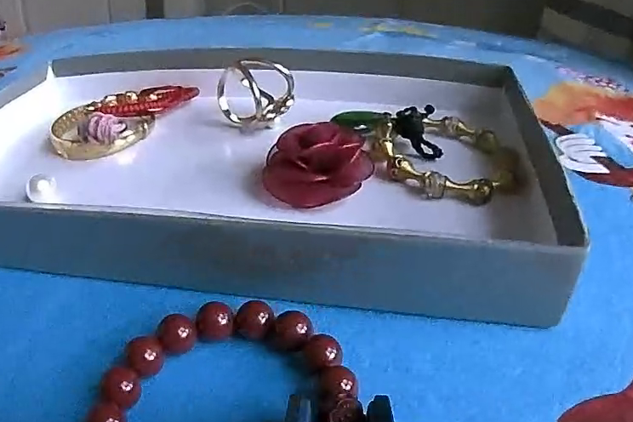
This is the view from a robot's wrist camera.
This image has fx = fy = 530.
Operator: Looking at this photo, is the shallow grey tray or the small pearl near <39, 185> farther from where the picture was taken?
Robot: the small pearl
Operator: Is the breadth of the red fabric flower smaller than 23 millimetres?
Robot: no
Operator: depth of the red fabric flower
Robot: around 197 millimetres
